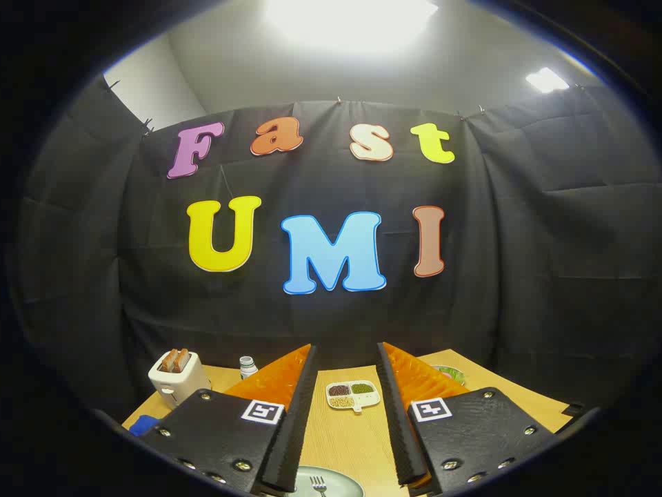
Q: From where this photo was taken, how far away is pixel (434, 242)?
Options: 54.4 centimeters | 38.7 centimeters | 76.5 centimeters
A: 76.5 centimeters
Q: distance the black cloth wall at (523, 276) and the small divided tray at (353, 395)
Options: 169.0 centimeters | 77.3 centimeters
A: 77.3 centimeters
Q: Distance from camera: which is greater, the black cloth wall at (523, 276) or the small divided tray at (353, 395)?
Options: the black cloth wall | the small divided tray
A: the black cloth wall
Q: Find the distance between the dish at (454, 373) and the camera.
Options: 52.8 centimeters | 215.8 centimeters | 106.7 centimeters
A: 52.8 centimeters
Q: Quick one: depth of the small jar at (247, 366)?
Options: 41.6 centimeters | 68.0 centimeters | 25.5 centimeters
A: 41.6 centimeters
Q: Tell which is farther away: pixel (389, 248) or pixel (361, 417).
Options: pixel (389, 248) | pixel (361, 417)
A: pixel (389, 248)
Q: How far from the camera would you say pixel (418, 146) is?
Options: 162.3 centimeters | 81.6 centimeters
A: 81.6 centimeters
